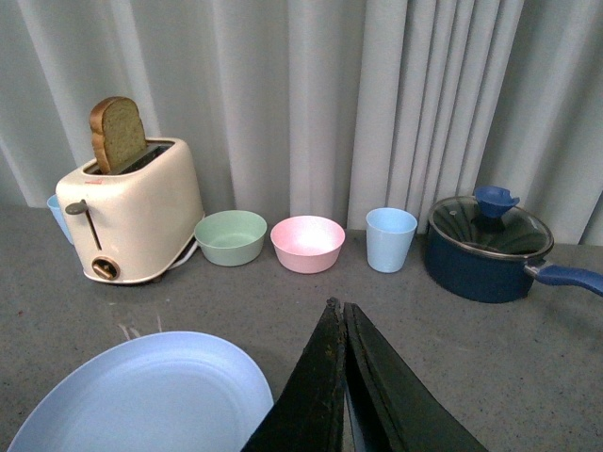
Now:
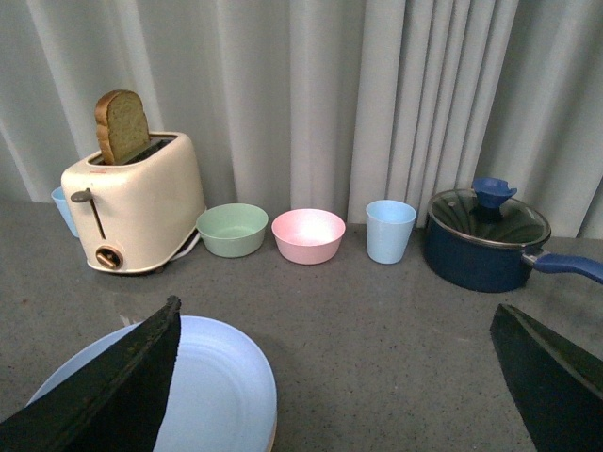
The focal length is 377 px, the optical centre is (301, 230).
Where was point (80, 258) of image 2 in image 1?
[77, 267]
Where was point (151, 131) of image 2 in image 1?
[147, 137]
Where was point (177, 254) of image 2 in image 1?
[175, 263]
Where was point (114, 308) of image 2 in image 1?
[111, 320]
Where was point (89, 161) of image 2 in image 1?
[85, 170]
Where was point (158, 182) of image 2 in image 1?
[155, 191]
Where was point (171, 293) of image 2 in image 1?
[169, 305]
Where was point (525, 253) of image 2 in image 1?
[527, 265]
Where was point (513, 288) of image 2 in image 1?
[514, 298]
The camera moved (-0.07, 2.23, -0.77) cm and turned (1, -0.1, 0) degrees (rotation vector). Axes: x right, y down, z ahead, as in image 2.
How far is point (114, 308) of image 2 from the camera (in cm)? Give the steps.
In image 1: (111, 320)
Lens distortion: small
With the camera's turn undone = (111, 320) rotated by (-1, 0.1, 0) degrees = (111, 327)
Parallax in y = 327 - 308 = 19 px
Pixels from centre = 327 - 230 = 97 px
Depth = (focal length * move down - pixels from centre * move ahead) / parallax = (377 * 2.23 - 97 * (-0.77)) / 19 = (840.71 - (-74.69)) / 19 = 915.4 / 19 = 48.2 cm
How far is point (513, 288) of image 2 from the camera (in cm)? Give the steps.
In image 1: (514, 298)
Lens distortion: small
With the camera's turn undone = (514, 298) rotated by (-1, 0.1, 0) degrees = (516, 305)
Parallax in y = 305 - 288 = 17 px
Pixels from centre = 305 - 230 = 75 px
Depth = (focal length * move down - pixels from centre * move ahead) / parallax = (377 * 2.23 - 75 * (-0.77)) / 17 = (840.71 - (-57.75)) / 17 = 898.46 / 17 = 52.9 cm
